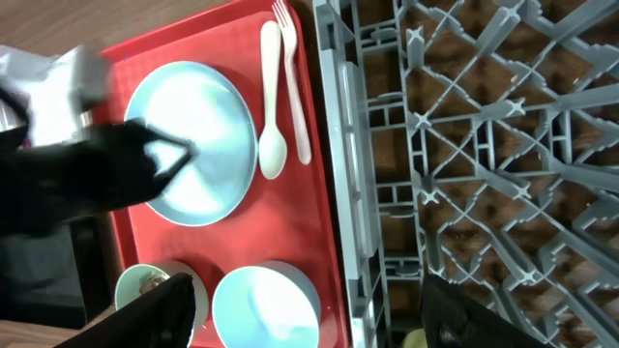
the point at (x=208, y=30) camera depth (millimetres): 346
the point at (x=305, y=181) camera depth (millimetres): 329
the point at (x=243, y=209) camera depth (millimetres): 359
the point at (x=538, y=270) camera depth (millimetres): 253
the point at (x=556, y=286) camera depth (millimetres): 264
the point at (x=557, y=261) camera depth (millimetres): 263
